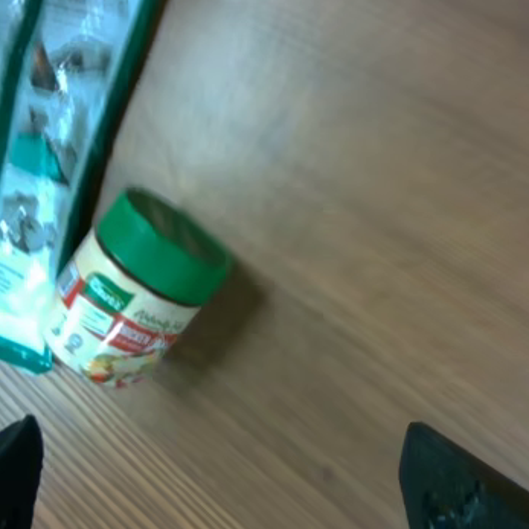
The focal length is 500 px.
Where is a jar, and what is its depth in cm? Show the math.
Position in the image: (145, 272)
Edge pixels: (77, 250), (179, 333)
Size in the image = √((179 - 77)² + (333 - 250)²) = 132 px
Physical size ≈ 6.3 cm
Distance = focal length × physical size / size in the image = 500 × 6.3 / 132 = 23.9 cm
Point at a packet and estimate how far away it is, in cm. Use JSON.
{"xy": [48, 55], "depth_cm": 28.8}
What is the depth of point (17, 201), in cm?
30.3
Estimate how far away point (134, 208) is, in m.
0.227
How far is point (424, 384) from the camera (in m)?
0.243
